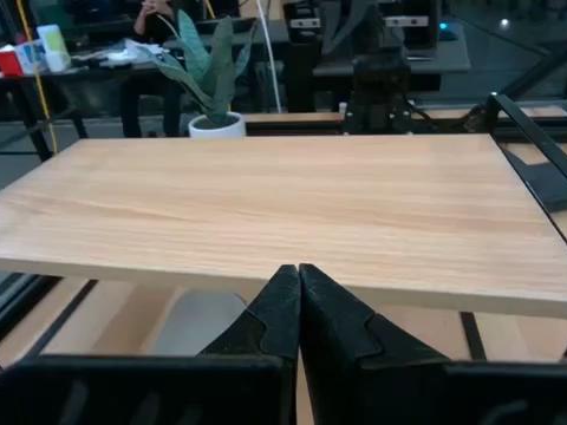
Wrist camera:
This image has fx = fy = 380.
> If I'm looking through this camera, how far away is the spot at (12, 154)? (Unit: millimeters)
The depth is 3336 mm.
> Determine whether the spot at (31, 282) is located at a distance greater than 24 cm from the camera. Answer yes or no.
Yes.
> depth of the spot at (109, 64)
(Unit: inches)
Close to 77.5 in.
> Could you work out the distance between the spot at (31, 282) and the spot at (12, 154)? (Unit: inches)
I get 145.8 in.
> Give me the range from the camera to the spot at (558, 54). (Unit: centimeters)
I'd estimate 57.8 cm.
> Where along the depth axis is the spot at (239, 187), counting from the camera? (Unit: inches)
Roughly 11.2 in from the viewpoint.
